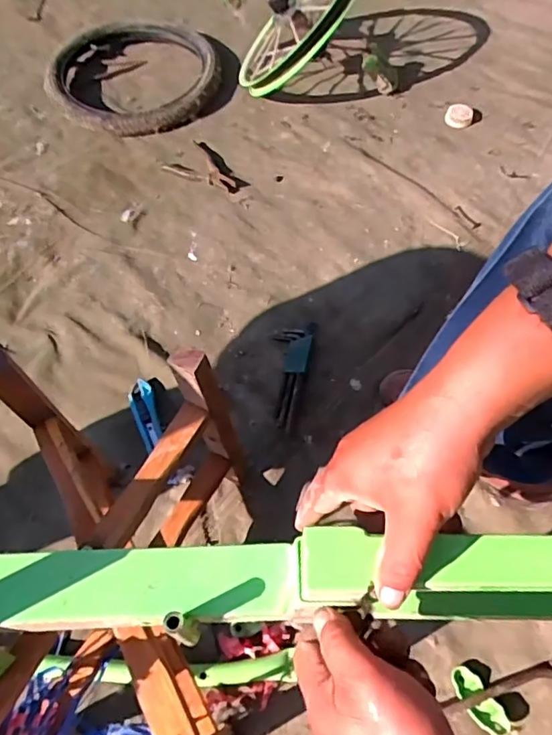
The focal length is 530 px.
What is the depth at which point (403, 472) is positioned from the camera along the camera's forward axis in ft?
0.940

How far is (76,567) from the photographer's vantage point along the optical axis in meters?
0.363

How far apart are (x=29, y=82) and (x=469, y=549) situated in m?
1.287

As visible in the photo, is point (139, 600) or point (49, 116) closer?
point (139, 600)

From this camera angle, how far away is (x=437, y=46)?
121.3 cm

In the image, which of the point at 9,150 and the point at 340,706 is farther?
the point at 9,150

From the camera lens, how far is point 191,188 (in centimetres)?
100.0

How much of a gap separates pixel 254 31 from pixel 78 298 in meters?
0.739

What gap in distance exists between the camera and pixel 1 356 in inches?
18.69

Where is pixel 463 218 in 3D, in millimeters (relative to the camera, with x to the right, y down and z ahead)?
(332, -263, 944)

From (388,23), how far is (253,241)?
70.5 cm

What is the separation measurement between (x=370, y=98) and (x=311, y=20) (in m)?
0.187

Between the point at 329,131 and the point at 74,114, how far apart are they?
51.3cm

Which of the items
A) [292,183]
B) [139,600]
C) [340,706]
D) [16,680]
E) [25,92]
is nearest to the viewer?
[340,706]

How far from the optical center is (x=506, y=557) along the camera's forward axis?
32.7 cm

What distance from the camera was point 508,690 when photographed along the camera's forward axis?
58.7cm

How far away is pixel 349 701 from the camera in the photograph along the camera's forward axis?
0.281 meters

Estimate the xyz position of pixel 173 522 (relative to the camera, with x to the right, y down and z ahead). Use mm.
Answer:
(-116, 176, 604)

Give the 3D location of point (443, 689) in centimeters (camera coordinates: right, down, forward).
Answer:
(18.9, 36.5, 60.4)

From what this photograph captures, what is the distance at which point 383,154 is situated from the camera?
102.9cm

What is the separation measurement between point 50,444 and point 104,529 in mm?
116

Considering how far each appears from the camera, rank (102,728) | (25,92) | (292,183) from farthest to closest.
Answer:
(25,92) → (292,183) → (102,728)

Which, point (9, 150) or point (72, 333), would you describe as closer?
point (72, 333)
